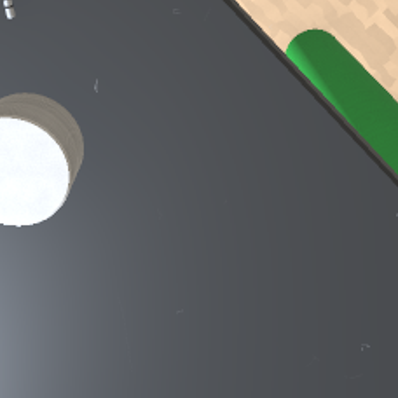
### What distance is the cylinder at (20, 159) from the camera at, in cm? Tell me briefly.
Relative to the camera, the cylinder at (20, 159) sits at a depth of 25.9 cm.

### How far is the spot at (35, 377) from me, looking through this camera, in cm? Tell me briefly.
The range from the camera to the spot at (35, 377) is 35.0 cm.

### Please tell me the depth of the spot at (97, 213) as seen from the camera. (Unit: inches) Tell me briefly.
The spot at (97, 213) appears at a camera distance of 12.1 in.

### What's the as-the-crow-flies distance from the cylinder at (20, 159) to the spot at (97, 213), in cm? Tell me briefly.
The Euclidean distance from the cylinder at (20, 159) to the spot at (97, 213) measures 5.9 cm.

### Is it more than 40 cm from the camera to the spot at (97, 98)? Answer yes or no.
No.

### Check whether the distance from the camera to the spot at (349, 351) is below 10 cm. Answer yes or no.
No.

